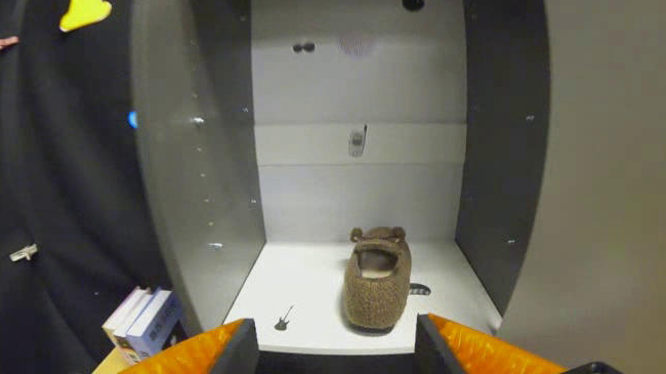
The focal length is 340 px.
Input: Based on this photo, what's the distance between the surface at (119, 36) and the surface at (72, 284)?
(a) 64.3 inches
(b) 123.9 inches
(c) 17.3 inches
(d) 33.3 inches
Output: d
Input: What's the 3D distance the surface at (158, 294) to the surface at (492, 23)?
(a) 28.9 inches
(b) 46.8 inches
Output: a
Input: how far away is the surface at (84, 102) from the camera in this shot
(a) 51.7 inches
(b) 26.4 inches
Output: b
